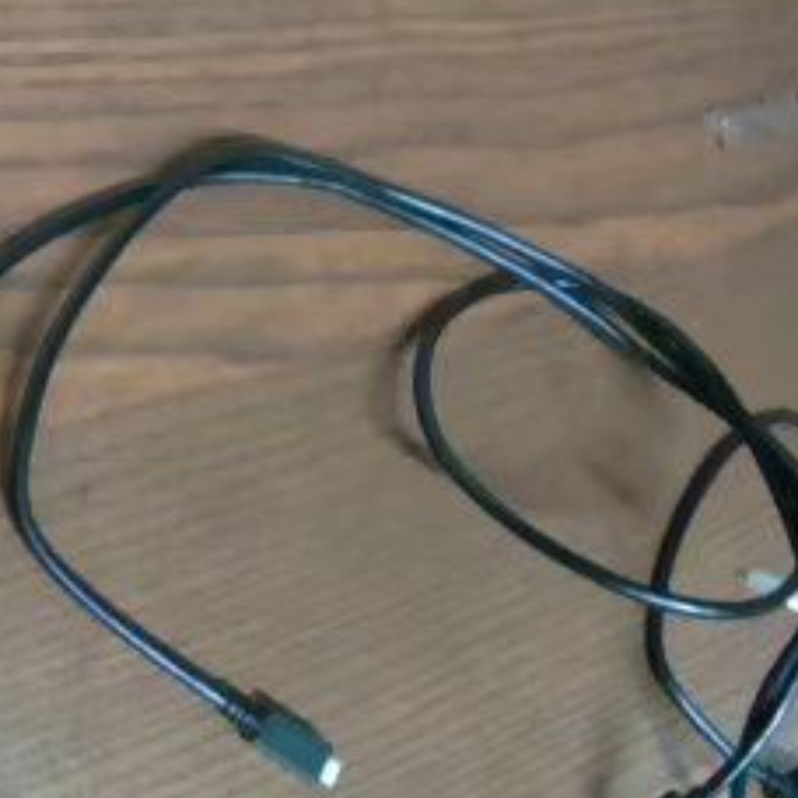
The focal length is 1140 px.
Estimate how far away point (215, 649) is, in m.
0.278
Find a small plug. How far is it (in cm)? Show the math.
Location: (285, 736)
Endpoints: (250, 708), (336, 779)
Apparent span = √((336 - 250)² + (779 - 708)²) = 112 px
Actual span ≈ 2.8 cm
Depth = focal length × actual span / apparent span = 1140 × 2.8 / 112 = 28.5 cm
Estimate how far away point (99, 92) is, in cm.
28.0
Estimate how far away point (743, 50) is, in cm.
41.0
